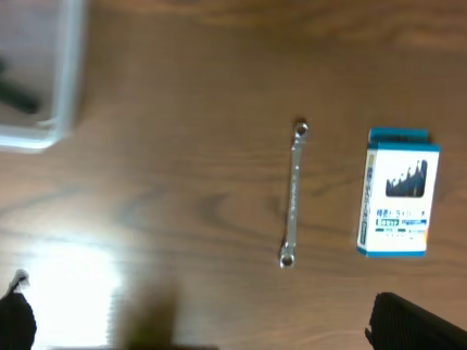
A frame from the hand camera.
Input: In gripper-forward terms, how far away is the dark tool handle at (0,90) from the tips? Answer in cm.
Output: 29 centimetres along the approach axis.
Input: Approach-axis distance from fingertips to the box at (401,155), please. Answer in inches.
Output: 12 inches from the fingertips.
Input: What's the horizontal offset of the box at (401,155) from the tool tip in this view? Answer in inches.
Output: Probably 9 inches to the right.
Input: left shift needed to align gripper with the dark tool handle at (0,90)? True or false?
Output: True
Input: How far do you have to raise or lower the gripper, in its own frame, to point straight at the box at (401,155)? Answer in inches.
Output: Move 2 inches down.
